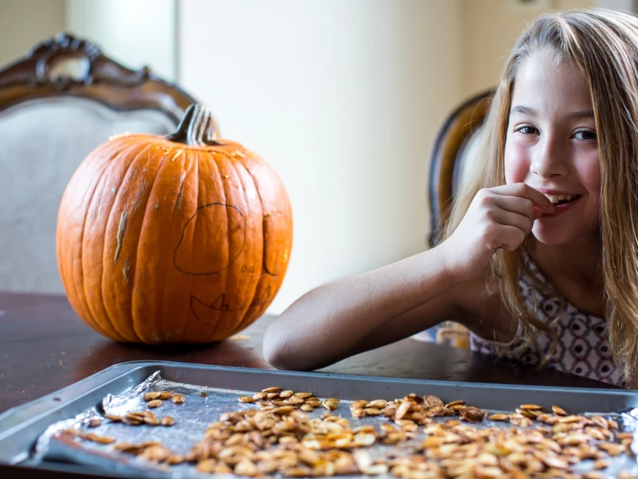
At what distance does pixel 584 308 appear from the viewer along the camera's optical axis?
0.93 metres

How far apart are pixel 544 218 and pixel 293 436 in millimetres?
462

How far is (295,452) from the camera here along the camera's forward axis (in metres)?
0.47

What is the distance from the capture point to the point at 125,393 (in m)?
0.59

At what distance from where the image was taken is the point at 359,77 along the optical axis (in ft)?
8.98

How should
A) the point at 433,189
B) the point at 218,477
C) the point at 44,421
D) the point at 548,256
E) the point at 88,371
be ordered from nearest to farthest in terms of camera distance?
the point at 218,477, the point at 44,421, the point at 88,371, the point at 548,256, the point at 433,189

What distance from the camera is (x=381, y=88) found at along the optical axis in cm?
284

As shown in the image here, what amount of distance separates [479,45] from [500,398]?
8.71 feet

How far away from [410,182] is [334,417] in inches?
103

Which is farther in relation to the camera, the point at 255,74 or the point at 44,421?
the point at 255,74

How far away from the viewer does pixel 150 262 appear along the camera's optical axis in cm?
78

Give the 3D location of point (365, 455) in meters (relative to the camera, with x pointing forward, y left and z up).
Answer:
(0.45, -0.03, -0.15)

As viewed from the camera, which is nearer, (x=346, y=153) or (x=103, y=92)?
(x=103, y=92)

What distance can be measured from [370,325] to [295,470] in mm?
361

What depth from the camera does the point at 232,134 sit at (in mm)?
2172

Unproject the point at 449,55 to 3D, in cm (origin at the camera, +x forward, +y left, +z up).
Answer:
(299, -61, 87)

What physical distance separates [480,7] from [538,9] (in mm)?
378

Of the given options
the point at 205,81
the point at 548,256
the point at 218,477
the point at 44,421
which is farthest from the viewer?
the point at 205,81

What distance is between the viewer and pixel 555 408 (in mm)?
543

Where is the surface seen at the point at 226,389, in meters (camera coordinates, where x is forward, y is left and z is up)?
(0.61, 0.09, -0.14)

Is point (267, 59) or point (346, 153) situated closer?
point (267, 59)

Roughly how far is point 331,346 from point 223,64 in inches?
62.3

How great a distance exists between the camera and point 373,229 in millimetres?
2902
